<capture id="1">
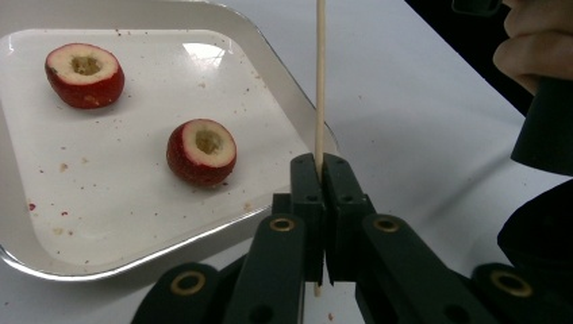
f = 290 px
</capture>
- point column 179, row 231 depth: 126 mm
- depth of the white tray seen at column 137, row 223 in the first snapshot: 121 mm
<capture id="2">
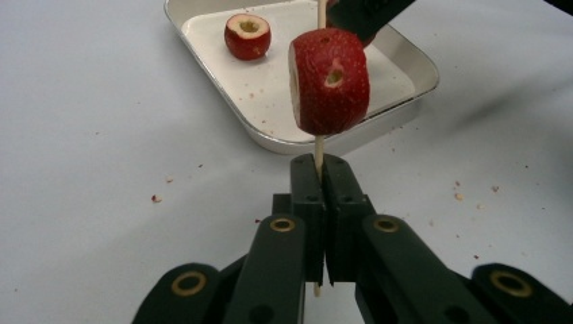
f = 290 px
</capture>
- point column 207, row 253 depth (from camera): 123 mm
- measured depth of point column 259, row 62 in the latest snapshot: 194 mm
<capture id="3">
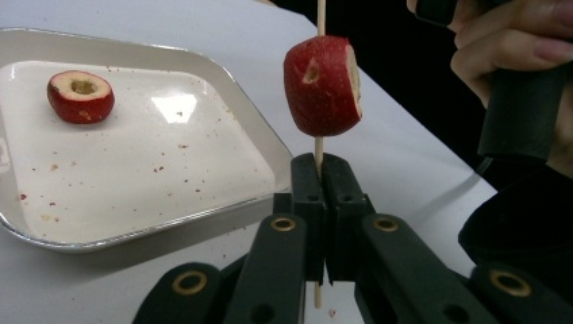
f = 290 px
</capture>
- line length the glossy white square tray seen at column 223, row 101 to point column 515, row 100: 191 mm
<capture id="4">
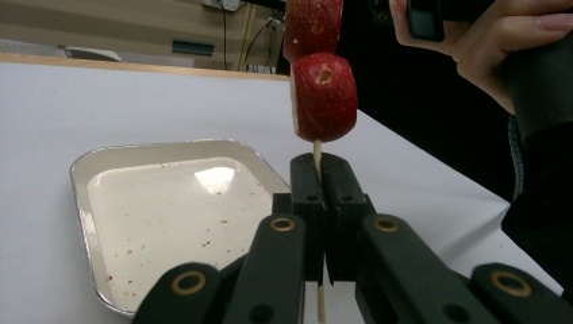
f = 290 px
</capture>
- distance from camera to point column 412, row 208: 321 mm
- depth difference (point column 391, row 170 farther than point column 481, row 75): 240 mm
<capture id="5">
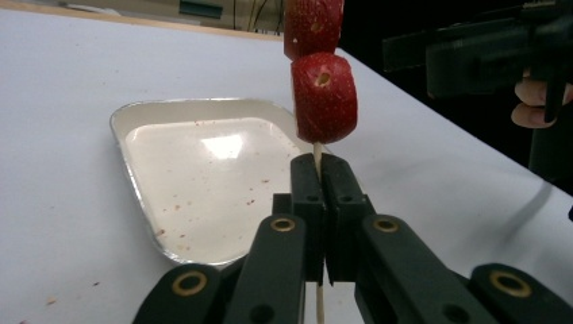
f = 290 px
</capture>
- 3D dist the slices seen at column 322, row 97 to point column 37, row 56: 297 mm
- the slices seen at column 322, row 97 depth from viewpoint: 89 mm
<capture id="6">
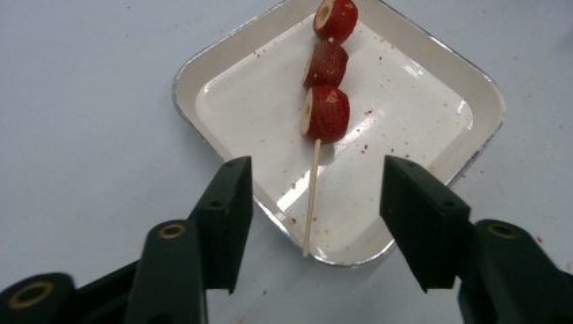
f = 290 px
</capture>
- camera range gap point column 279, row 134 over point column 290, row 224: 22 mm
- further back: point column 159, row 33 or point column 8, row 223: Point column 159, row 33
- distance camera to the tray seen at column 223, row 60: 186 mm
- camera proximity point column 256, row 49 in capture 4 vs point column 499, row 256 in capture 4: Point column 499, row 256 in capture 4
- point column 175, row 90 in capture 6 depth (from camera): 164 mm
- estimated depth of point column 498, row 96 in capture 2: 233 mm
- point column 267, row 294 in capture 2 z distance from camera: 47 mm
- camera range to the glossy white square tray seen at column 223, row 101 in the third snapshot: 241 mm
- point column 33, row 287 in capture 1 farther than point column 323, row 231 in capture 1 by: 23 mm
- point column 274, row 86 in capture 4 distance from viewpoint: 543 mm
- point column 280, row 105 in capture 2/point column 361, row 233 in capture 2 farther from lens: Point column 280, row 105 in capture 2
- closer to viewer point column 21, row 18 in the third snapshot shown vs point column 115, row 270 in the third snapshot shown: Point column 115, row 270 in the third snapshot shown
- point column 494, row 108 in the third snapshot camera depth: 121 mm
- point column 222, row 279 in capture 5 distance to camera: 58 mm
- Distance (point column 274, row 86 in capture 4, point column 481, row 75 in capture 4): 427 mm
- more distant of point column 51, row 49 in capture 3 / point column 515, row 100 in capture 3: Point column 51, row 49 in capture 3
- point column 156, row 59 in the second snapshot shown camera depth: 182 mm
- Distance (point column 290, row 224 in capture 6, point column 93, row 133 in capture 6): 129 mm
